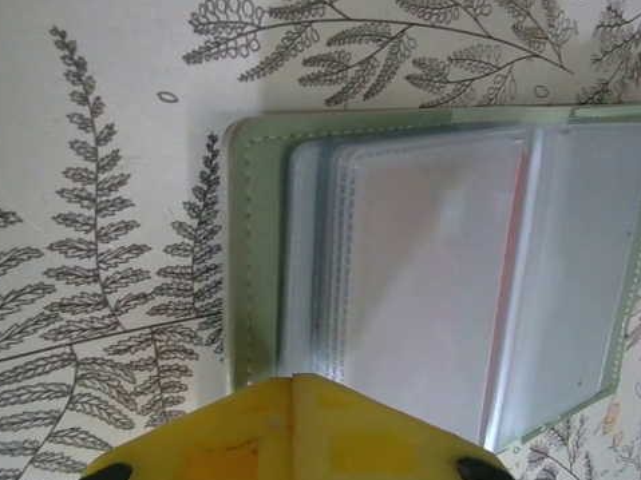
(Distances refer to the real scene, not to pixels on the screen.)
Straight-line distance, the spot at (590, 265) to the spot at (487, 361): 5 cm.
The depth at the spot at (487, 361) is 14 cm.
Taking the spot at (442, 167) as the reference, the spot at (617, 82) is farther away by 5 cm.
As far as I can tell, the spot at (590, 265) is 16 cm from the camera.
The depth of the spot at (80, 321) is 8 cm.
